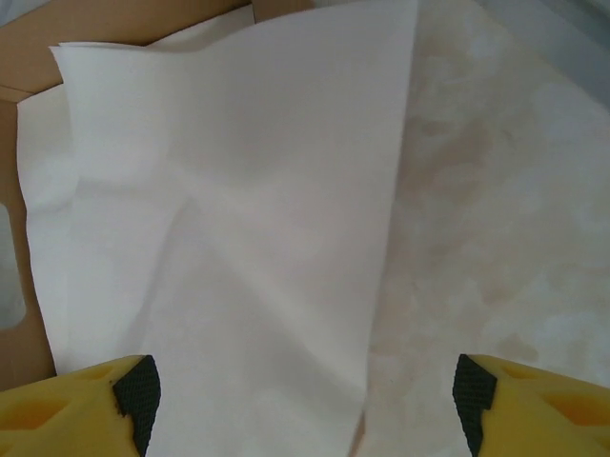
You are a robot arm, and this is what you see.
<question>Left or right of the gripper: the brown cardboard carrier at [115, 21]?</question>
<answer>Left.</answer>
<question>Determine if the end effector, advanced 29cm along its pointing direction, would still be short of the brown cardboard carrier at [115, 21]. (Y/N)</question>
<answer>N.</answer>
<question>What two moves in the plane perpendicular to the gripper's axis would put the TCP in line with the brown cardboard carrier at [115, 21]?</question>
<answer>Left by 8.8cm, up by 8.6cm.</answer>
